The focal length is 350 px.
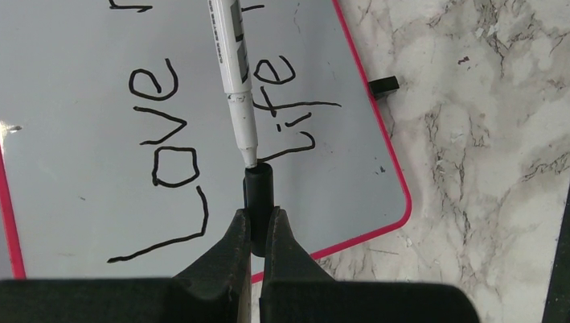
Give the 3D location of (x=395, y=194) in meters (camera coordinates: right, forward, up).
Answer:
(0.099, 0.312, -0.030)

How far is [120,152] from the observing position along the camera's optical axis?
0.240 meters

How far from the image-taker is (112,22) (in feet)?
0.869

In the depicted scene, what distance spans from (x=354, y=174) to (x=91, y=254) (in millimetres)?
208

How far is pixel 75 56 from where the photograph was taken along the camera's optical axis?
0.248 meters

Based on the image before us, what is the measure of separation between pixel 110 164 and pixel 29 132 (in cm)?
5.4

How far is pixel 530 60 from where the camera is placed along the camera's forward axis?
29.4 cm

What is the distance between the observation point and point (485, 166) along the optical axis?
0.309m

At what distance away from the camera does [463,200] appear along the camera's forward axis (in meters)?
0.317

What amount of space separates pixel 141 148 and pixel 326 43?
0.194 meters

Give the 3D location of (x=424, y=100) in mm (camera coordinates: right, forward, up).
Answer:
(133, 335, 58)

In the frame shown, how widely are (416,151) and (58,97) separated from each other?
303 mm

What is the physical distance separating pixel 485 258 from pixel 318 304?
334 mm

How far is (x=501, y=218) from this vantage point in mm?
302

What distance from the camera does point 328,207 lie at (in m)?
0.285

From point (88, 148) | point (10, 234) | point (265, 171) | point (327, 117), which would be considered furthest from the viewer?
point (327, 117)

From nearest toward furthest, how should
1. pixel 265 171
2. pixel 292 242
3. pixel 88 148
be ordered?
1. pixel 292 242
2. pixel 265 171
3. pixel 88 148

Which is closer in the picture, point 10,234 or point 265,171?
point 265,171

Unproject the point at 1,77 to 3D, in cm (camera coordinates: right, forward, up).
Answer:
(-18.8, 22.7, 5.5)

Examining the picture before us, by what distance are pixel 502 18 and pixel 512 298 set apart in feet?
0.794

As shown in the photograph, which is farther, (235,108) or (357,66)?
(357,66)

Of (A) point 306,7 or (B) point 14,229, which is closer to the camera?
(B) point 14,229

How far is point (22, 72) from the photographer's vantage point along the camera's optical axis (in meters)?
0.232
